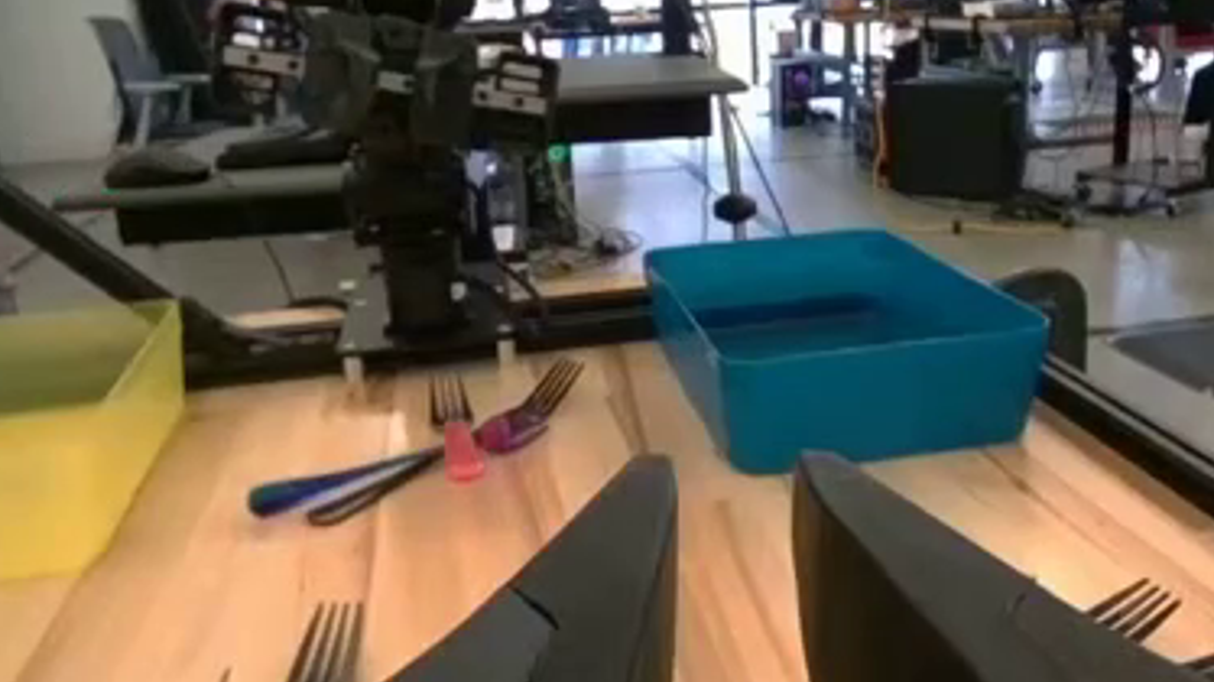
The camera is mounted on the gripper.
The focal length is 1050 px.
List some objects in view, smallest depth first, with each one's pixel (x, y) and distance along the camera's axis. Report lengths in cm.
blue handled utensil: [274, 498], 54.1 cm
metal fork: [452, 414], 65.9 cm
black office chair: [1056, 293], 72.5 cm
blue plastic bin: [858, 345], 73.6 cm
black office chair: [141, 82], 491.2 cm

